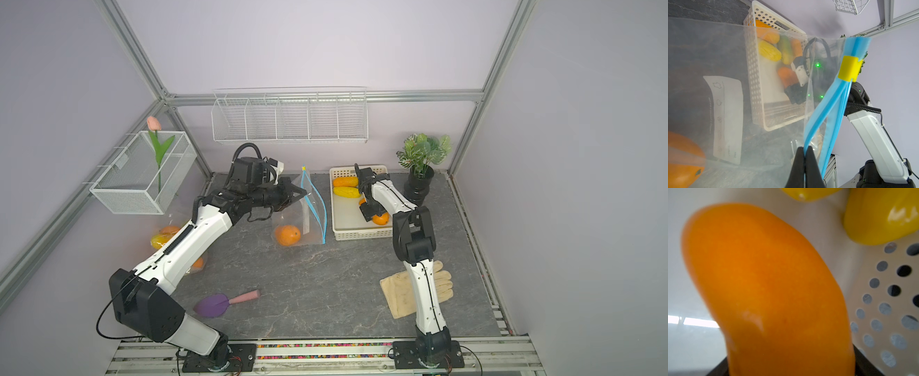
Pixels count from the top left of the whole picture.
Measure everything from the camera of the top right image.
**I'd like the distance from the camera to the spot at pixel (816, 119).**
3.8 in.

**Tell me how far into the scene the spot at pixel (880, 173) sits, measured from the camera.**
9.7 in.

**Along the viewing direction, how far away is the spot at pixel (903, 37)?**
19.4 in.

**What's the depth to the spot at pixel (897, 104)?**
20.4 in.

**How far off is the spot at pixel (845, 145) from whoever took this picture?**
27.3 in.

